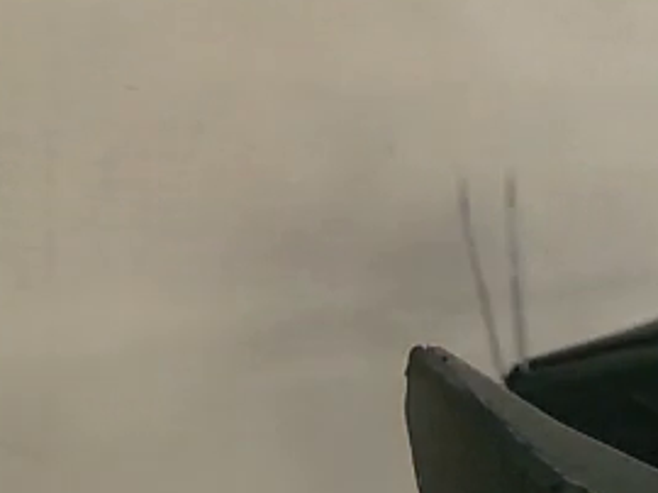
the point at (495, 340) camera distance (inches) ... 18.0
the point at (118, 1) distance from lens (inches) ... 14.6
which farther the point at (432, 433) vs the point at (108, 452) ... point at (108, 452)
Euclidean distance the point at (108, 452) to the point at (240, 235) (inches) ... 4.0
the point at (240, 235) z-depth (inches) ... 15.3
